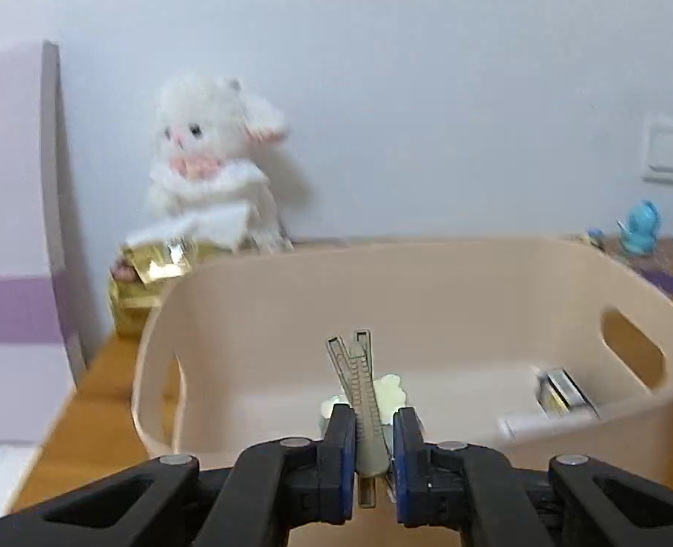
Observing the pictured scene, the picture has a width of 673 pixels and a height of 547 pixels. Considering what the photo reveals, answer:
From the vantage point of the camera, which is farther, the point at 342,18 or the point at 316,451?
the point at 342,18

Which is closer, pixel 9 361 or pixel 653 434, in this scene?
pixel 653 434

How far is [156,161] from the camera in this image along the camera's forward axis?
0.572 meters

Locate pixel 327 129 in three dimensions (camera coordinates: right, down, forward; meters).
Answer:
(-0.012, -0.174, 0.652)

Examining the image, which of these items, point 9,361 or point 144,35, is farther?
point 9,361

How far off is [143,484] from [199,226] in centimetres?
43.4

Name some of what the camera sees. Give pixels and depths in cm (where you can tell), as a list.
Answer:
- cube (560, 391): 35.7 cm
- white plush lamb (215, 158): 55.8 cm
- gold hair clip (356, 388)

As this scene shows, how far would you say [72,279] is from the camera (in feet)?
2.357

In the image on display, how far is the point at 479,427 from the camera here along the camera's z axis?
368 millimetres

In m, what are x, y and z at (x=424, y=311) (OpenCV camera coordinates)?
(0.062, 0.027, 0.392)

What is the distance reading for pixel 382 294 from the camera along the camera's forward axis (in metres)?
0.383

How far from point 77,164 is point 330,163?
13.16 inches

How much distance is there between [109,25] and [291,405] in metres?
0.510

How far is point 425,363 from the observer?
40.6 cm

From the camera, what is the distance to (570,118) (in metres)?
0.642

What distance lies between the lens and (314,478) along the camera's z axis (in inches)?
3.91

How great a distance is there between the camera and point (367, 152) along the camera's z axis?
0.664 meters

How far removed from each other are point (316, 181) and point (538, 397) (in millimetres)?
399
